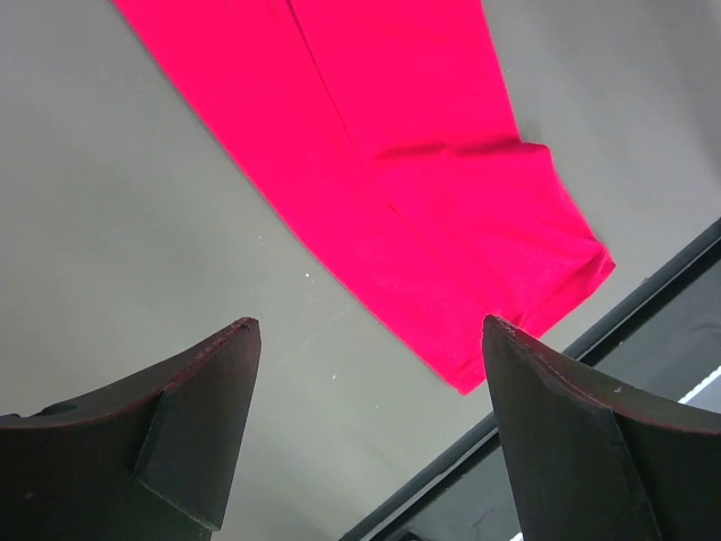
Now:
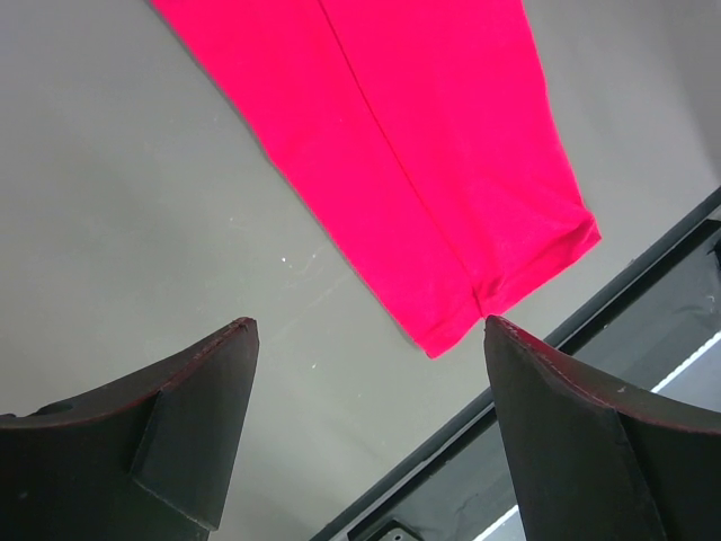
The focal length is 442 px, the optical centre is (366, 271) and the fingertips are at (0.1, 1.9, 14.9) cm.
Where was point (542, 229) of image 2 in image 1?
[556, 267]
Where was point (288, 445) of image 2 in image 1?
[309, 453]
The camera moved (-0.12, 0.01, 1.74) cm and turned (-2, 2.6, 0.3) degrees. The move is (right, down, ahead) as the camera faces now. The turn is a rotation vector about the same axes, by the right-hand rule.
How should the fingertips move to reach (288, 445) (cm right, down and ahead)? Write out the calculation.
Same point in image 1: (309, 453)
Lens distortion: small
With the camera's turn undone = (309, 453) rotated by (2, -2.6, -0.3) degrees = (290, 437)
Disparity in y = 437 − 445 = -8 px, too small to triangulate
Depth by eye ≈ 37.2 cm
Right of the camera ≈ -6.6 cm
Down from the camera ≈ 14.8 cm
From the fingertips = (right, down, depth) − fingertips = (-6.6, 14.8, 37.2) − (0.1, 1.9, 14.9) = (-6.7, 12.9, 22.3) cm
Between the fingers? no
